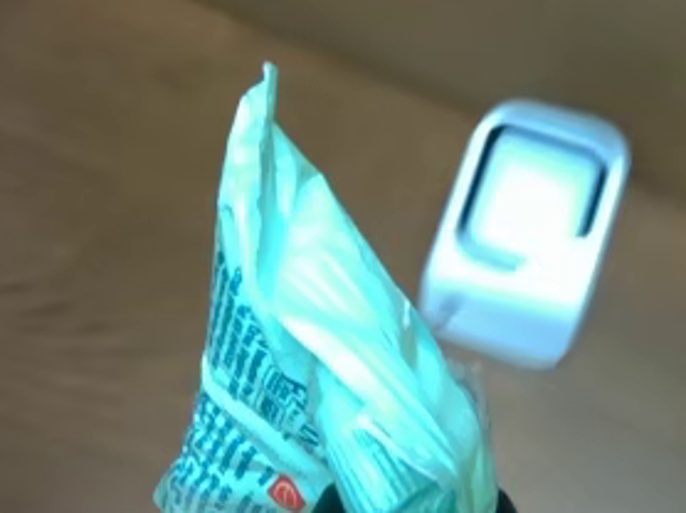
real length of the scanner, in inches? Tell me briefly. My estimate is 5.9 in.
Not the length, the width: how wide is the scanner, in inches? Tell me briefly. It's about 3.6 in across.
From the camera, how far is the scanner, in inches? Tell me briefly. Its depth is about 17.4 in.
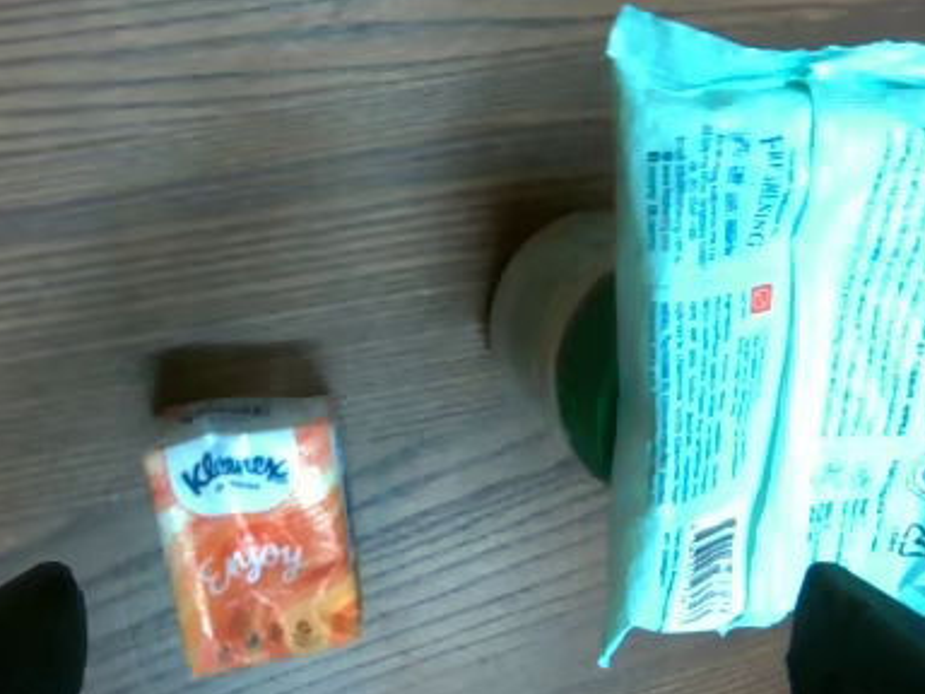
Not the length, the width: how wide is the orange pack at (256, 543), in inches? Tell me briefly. It's about 2.0 in across.
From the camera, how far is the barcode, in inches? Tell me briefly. Its depth is about 5.8 in.
